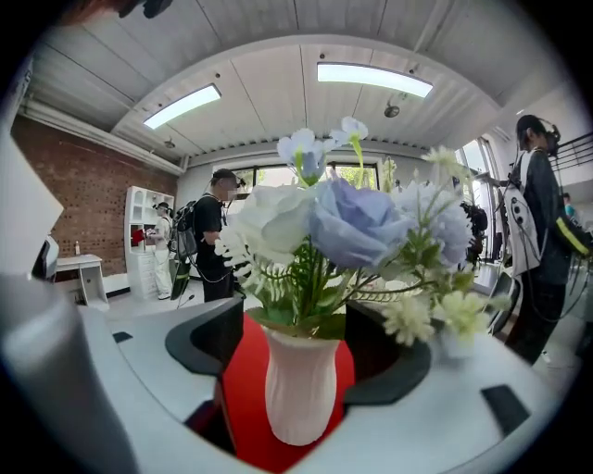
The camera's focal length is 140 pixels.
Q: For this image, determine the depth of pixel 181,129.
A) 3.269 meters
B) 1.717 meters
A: B) 1.717 meters
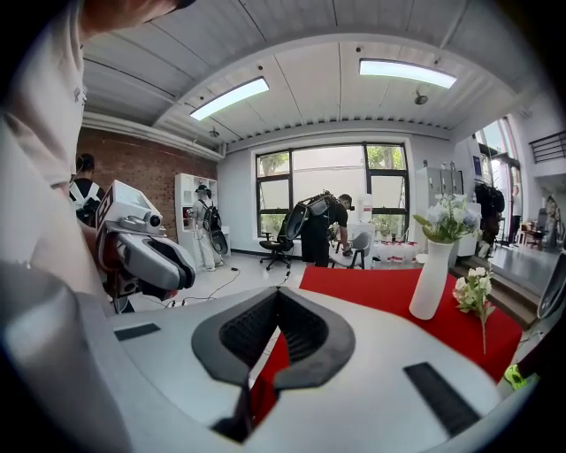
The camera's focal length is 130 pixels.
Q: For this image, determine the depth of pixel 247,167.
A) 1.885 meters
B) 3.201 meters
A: B) 3.201 meters
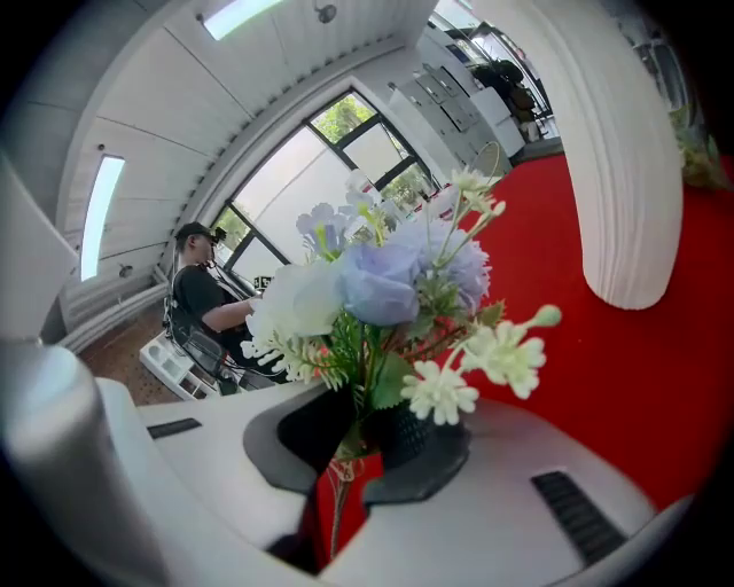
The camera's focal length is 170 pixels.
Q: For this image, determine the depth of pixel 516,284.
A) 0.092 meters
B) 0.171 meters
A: B) 0.171 meters
